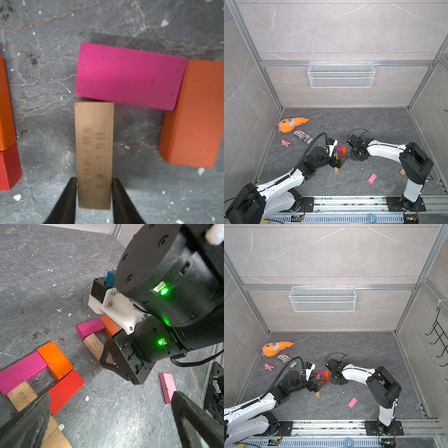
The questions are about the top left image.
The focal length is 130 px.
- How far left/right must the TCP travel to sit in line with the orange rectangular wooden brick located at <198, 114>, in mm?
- right 63 mm
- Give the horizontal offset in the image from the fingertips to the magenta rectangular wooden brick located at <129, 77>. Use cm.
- right 1.9 cm
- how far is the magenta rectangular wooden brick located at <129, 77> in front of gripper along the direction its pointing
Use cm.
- approx. 1.2 cm
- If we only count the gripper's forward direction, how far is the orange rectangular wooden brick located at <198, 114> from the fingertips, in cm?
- approx. 0.6 cm
